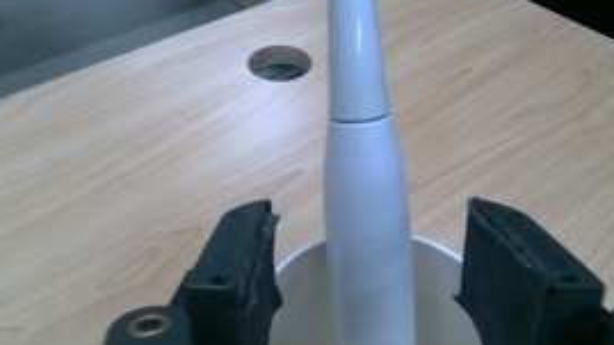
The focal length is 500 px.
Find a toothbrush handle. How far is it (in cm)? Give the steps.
Pixel: (366, 282)
Edges: (325, 216), (407, 209)
Apparent size = sqrt((407 - 325)**2 + (216 - 209)**2) = 82 px
True size ~ 2.1 cm
Depth = focal length * true size / apparent size = 500 * 2.1 / 82 = 12.8 cm
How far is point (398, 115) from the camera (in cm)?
34.7
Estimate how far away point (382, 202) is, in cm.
12.4
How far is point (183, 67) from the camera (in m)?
0.377
